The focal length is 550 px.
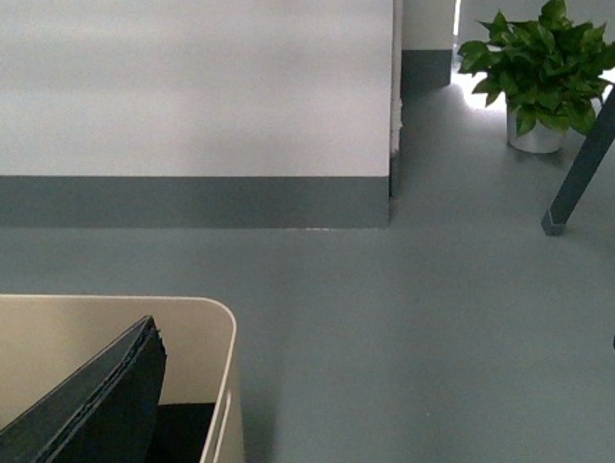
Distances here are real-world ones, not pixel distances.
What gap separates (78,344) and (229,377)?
224 mm

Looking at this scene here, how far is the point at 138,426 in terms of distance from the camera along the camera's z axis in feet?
0.296

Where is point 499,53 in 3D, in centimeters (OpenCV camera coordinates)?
(47.8, -44.3, 133.6)

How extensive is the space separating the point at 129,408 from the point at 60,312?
59.5 centimetres

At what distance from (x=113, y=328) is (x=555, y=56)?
1163 millimetres

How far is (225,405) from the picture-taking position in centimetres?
52.3

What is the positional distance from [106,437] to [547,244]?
1094 millimetres

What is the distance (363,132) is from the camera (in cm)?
100.5

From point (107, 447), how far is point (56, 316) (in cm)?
60.5

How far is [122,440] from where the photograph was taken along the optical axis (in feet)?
0.281

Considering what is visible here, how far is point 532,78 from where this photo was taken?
1.284m

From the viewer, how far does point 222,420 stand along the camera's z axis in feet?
1.660

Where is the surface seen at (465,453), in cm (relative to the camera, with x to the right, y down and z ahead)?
(19.9, 27.9, 69.9)

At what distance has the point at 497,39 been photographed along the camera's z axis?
137.0cm

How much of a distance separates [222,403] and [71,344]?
242mm

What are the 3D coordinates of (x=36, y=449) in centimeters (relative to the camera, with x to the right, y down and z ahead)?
(-3.3, 2.6, 6.9)

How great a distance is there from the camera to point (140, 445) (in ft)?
0.304

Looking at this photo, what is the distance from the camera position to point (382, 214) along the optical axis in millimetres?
1102
